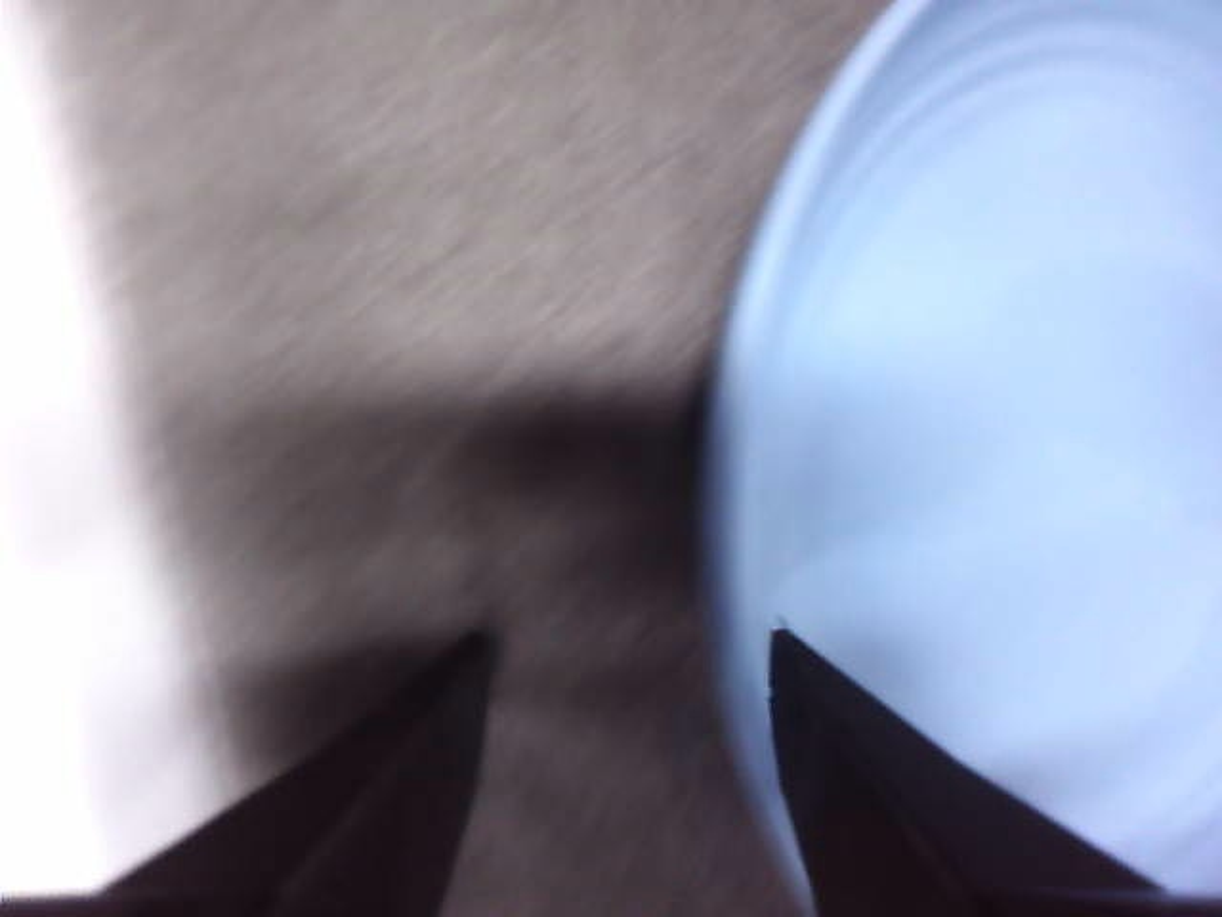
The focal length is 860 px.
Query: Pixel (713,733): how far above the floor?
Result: It's 0.0cm up.
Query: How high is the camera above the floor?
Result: The camera is at 11.7cm.
